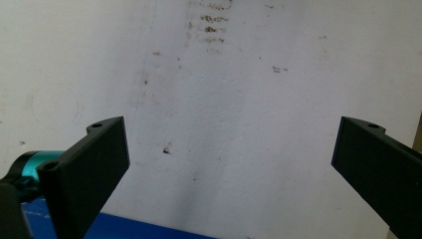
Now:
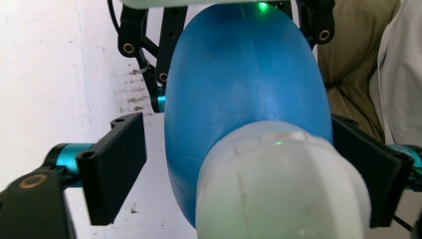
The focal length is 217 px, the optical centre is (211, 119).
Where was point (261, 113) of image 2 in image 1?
out of view
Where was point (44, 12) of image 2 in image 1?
out of view
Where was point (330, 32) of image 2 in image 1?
out of view
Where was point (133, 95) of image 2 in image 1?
[210, 12]
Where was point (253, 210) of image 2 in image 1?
out of view
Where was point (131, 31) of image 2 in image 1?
moved
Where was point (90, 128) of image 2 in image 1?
[147, 37]
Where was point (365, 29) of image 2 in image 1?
out of view
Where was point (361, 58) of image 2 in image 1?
out of view
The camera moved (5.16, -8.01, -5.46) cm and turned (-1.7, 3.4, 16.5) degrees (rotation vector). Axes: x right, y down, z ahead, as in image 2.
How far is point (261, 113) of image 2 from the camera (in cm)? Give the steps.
Same point in image 1: out of view, so can't triangulate
Estimated depth: about 7.2 cm
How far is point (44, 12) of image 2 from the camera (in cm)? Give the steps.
Same point in image 1: out of view, so can't triangulate
Estimated depth: about 25.9 cm
